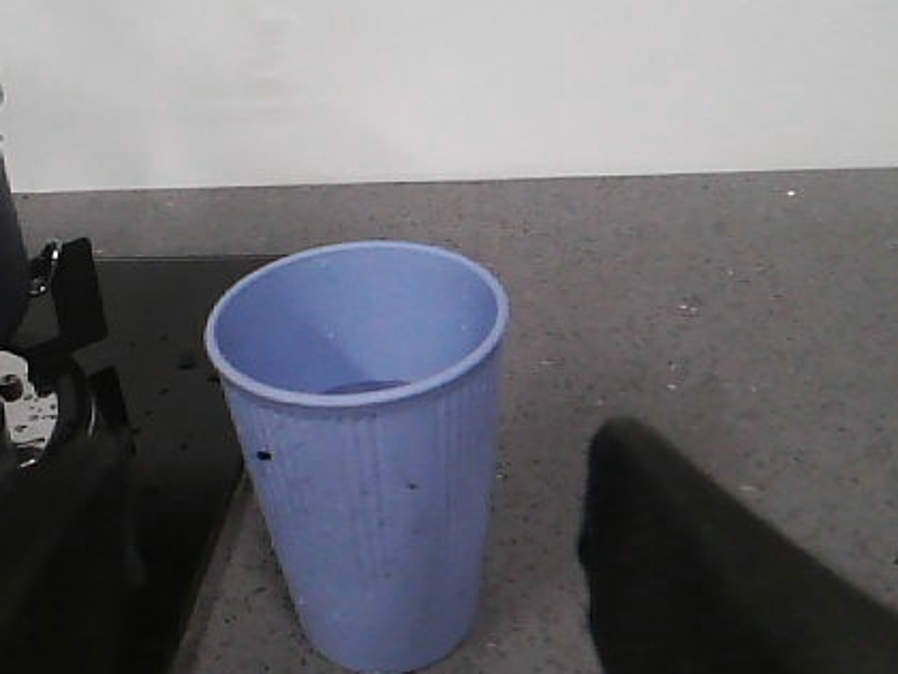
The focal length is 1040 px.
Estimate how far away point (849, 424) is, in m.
0.387
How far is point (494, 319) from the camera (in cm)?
28.0
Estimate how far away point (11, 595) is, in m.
0.079
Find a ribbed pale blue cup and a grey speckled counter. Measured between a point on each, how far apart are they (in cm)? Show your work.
Ribbed pale blue cup: pixel (364, 454), depth ≈ 25.8 cm
Grey speckled counter: pixel (787, 304), depth ≈ 46.5 cm
Difference across the image ≈ 18.8 cm
Depth difference = 46.5 - 25.8 = 20.7 cm
Straight-line distance = sqrt(difference across the image^2 + depth difference^2) = sqrt(18.8^2 + 20.7^2) = 28.0 cm
